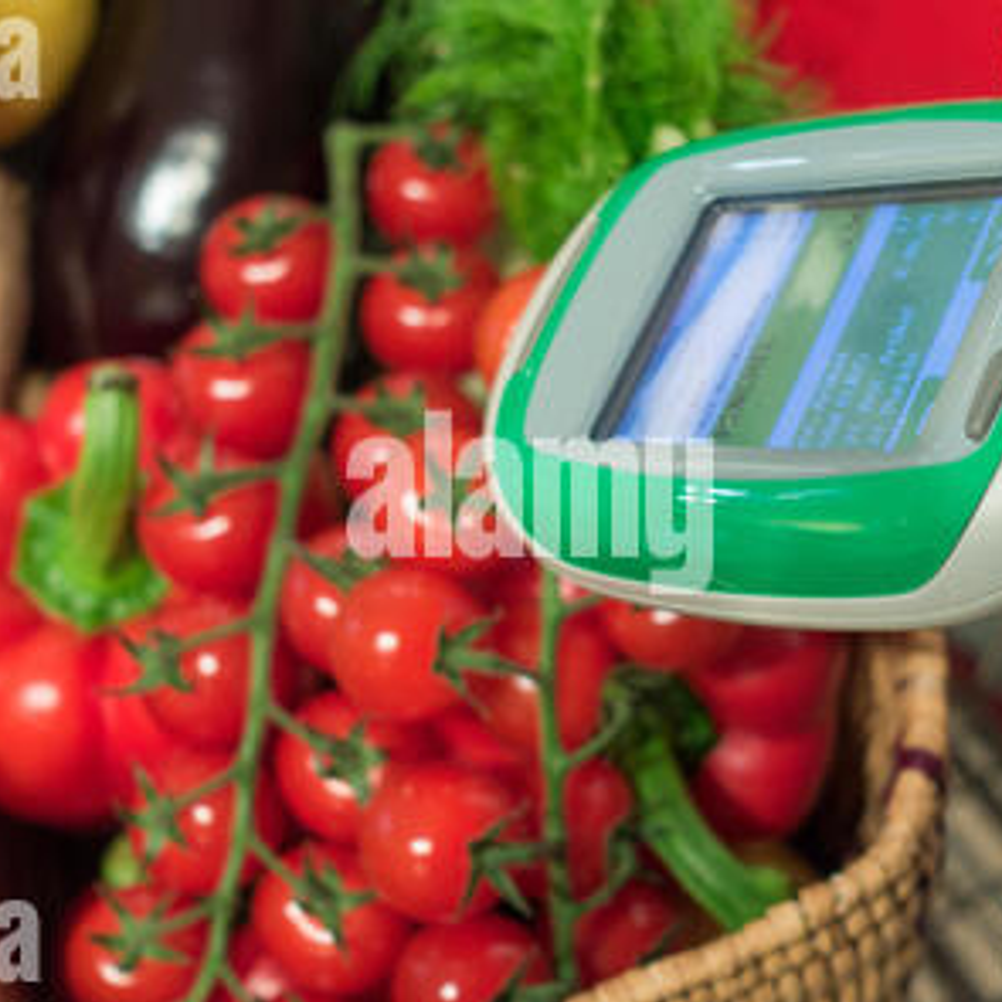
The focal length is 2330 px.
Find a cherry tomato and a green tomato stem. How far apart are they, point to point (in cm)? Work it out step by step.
Cherry tomato: pixel (215, 531), depth ≈ 40.7 cm
Green tomato stem: pixel (283, 545), depth ≈ 39.8 cm
Difference across the image ≈ 1.3 cm
Depth difference = 40.7 − 39.8 = 0.9 cm
Straight-line distance = √(difference across the image² + depth difference²) = √(1.3² + 0.9²) = 1.6 cm
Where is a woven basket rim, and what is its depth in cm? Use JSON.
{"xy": [599, 1000], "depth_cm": 35.8}
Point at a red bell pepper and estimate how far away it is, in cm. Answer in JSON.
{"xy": [39, 599], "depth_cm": 45.0}
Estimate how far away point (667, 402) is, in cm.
34.5
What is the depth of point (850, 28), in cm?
42.1
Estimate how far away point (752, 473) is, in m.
0.32
